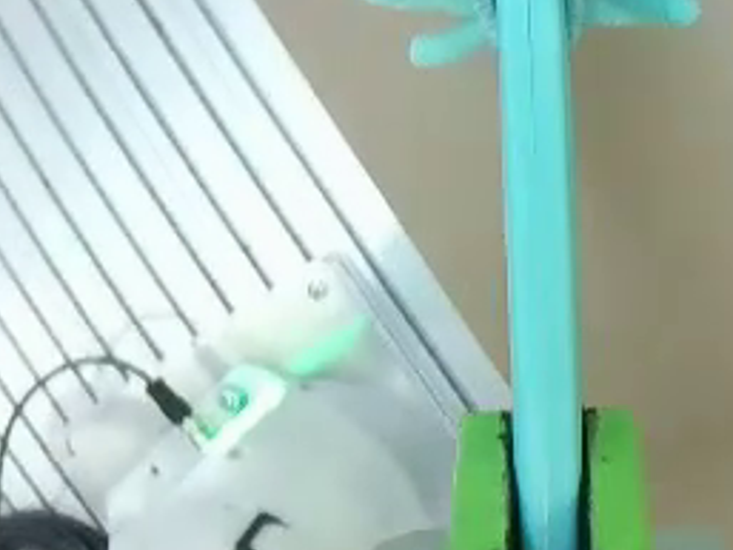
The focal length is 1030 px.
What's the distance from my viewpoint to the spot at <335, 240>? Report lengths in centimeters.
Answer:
56.7
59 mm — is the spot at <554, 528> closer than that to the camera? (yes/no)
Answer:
No.
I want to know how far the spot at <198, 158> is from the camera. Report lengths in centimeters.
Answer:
58.0
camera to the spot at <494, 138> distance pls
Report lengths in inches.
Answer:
15.4
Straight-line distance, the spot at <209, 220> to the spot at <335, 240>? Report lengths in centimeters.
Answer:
7.7
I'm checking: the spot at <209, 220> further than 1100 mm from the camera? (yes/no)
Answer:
No.
